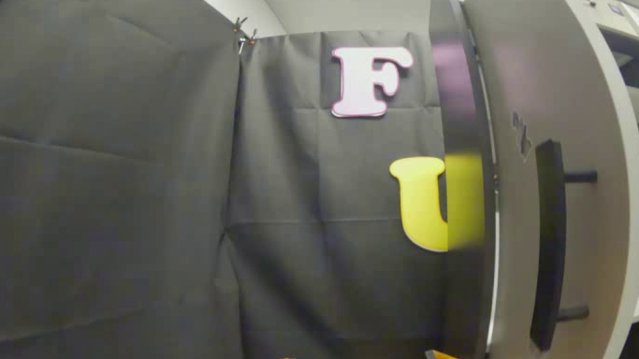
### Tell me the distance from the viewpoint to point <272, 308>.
About 82.6 cm

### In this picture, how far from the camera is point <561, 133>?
About 17.3 cm

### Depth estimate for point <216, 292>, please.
About 76.6 cm

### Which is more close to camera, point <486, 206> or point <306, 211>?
Point <486, 206>

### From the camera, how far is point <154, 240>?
About 64.2 cm

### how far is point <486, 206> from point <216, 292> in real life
About 74.5 cm

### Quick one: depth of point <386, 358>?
About 78.7 cm

